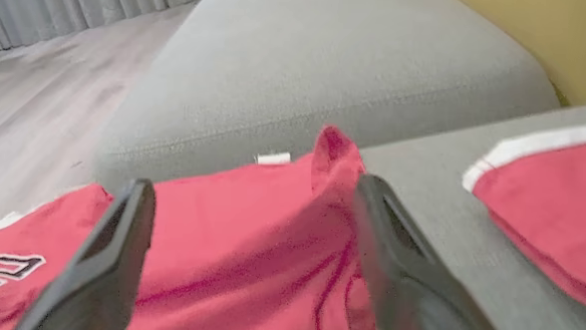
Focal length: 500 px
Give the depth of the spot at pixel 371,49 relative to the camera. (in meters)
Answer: Approximately 0.607 m.
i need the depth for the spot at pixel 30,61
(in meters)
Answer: 2.912 m or so.
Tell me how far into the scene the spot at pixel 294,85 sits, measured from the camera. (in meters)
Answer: 0.581 m, roughly.
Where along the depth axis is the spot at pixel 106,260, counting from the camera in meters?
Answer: The depth is 0.082 m.
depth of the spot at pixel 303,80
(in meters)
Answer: Around 0.584 m.
